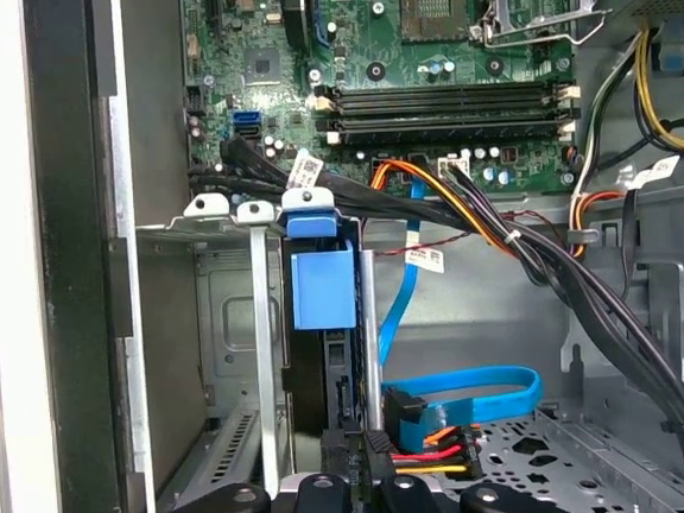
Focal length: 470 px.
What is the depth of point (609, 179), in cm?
30.6
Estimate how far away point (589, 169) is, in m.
0.292
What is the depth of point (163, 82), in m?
0.251
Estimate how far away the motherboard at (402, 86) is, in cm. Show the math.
True size ≈ 23.6 cm
Endpoints: (185, 86), (572, 86)
Size in the image = 572 - 185 = 387 px
Depth = focal length × true size / size in the image = 470 × 23.6 / 387 = 28.7 cm
